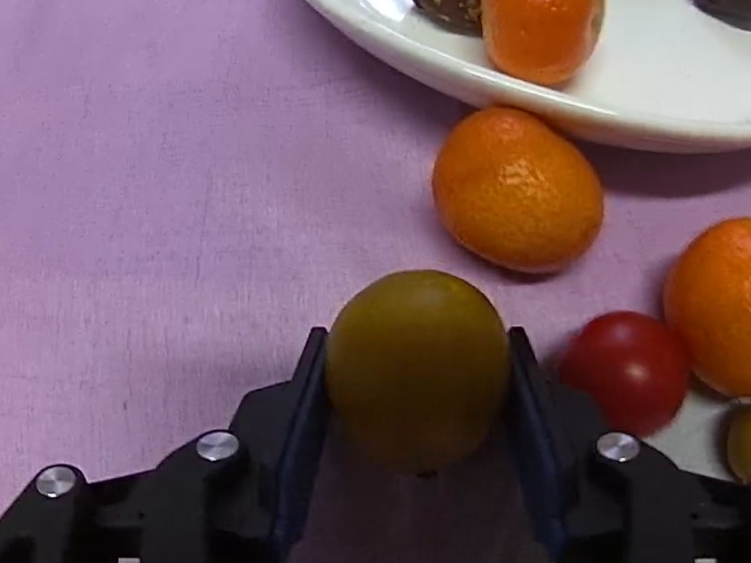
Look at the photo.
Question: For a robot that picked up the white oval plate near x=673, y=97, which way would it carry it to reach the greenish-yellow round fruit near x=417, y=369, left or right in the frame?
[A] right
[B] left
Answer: B

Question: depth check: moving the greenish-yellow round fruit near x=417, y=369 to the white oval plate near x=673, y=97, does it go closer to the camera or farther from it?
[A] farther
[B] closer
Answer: A

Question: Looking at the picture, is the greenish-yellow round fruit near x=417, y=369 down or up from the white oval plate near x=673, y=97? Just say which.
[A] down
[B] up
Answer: A

